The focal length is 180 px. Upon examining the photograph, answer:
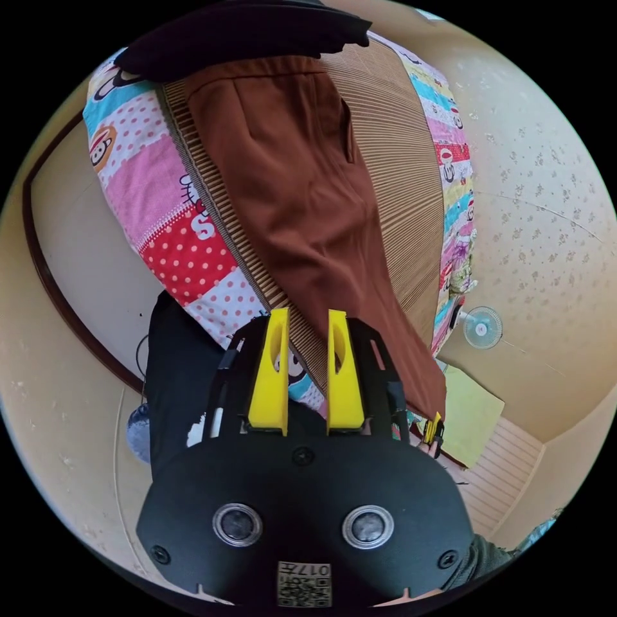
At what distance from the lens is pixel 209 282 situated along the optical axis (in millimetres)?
221

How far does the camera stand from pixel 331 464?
0.044m

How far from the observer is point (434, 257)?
0.607 m

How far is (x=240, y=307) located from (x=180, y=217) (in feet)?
0.495

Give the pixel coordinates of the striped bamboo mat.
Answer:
(402, 186)

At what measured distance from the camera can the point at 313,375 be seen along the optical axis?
42.1 cm

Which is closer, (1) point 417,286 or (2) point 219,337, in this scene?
(2) point 219,337

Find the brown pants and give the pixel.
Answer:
(302, 193)

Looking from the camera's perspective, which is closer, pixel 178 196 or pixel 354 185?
pixel 178 196

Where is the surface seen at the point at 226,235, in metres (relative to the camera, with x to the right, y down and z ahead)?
(-0.111, -0.106, 0.211)

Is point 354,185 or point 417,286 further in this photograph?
point 417,286

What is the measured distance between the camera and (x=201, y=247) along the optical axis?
0.653ft

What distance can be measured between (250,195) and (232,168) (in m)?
0.042

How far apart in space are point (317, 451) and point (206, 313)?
0.252 metres

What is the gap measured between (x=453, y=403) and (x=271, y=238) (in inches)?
88.04

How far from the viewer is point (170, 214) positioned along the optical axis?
162 mm

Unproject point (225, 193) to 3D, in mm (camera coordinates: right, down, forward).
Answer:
(-111, -160, 191)

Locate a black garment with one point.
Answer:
[237, 32]

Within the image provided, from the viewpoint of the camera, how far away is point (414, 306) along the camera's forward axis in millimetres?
648

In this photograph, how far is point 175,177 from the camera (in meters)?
0.145
